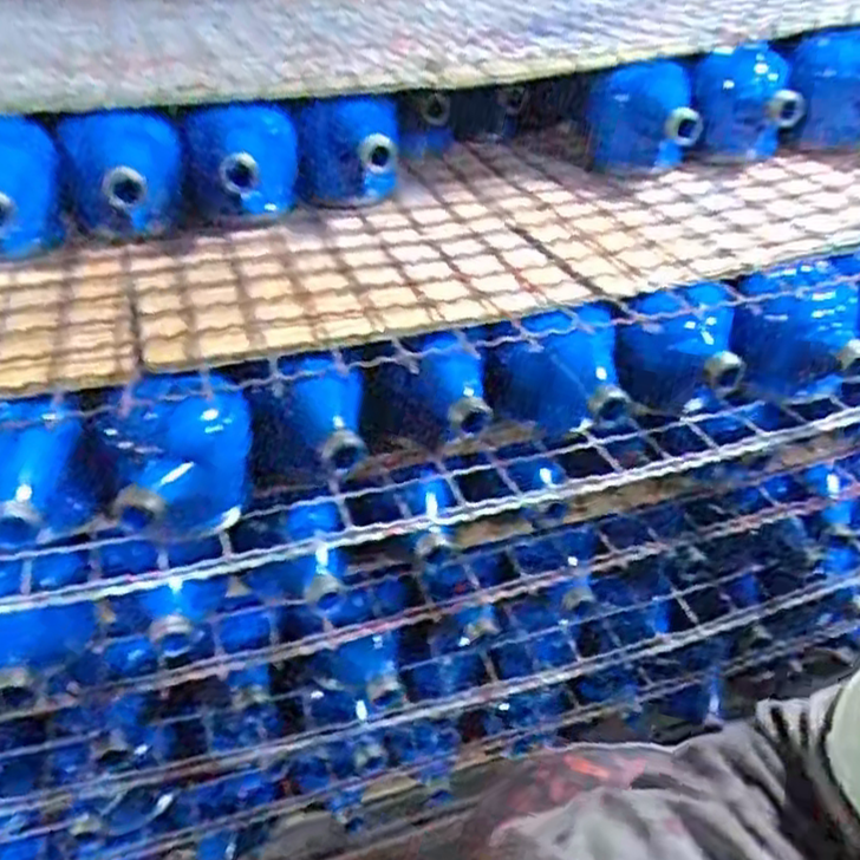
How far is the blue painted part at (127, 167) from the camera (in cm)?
56.0
